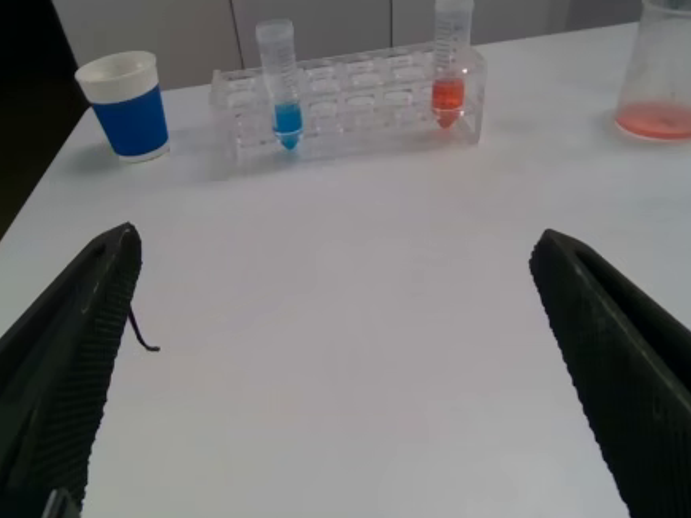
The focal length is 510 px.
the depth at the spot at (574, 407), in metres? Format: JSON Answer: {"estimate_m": 0.278}
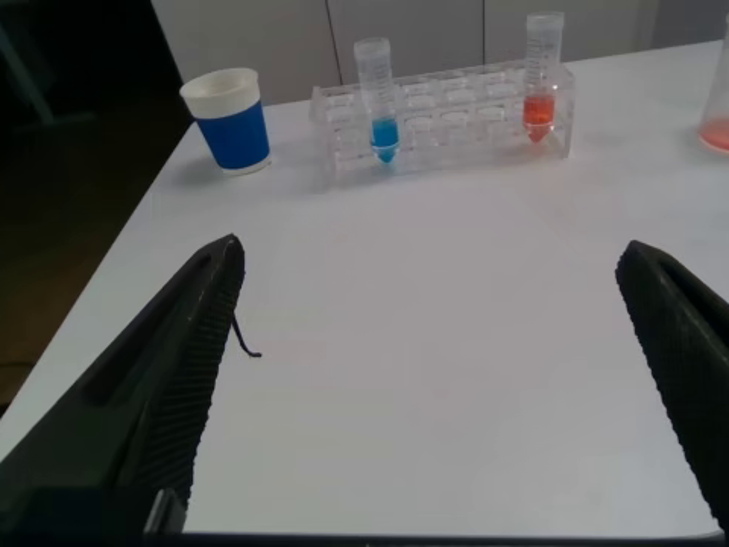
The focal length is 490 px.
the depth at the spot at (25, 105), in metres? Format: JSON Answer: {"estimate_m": 2.964}
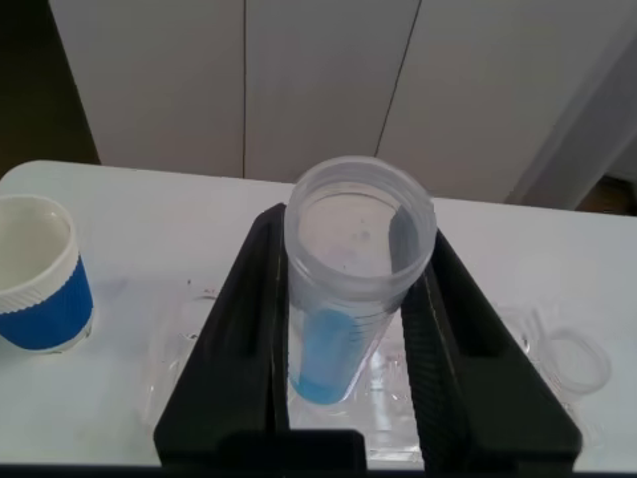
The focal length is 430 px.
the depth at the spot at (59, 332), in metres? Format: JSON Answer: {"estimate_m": 0.270}
